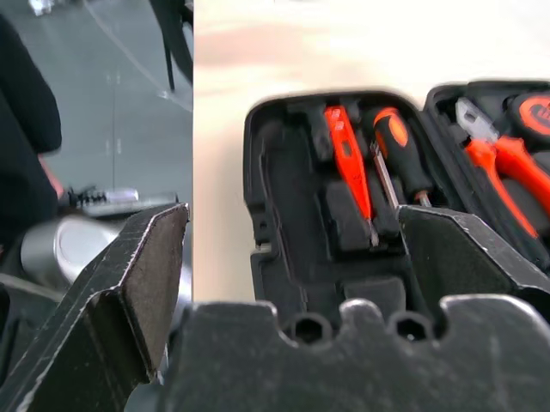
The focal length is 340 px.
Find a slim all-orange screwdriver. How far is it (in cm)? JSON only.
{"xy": [348, 154], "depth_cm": 25.0}
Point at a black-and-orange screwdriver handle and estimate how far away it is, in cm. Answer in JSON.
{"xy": [394, 137], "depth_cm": 25.7}
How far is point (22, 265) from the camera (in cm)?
34.1
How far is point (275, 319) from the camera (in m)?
0.05
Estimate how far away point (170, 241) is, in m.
0.08
